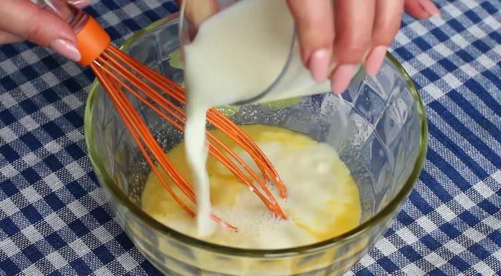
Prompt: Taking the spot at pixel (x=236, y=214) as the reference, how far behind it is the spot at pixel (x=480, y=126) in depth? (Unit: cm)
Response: 10.4 cm

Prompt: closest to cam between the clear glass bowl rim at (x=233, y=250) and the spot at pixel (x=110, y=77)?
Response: The clear glass bowl rim at (x=233, y=250)

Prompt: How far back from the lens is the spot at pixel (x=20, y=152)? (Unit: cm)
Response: 72.5 cm

